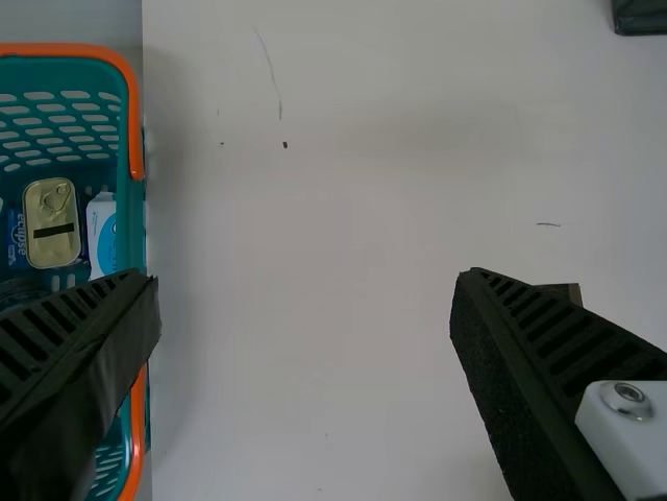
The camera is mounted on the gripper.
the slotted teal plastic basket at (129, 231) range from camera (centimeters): 30.5
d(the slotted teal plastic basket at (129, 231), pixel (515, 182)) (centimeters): 34.0
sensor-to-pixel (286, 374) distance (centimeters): 34.1
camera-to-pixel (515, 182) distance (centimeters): 38.5
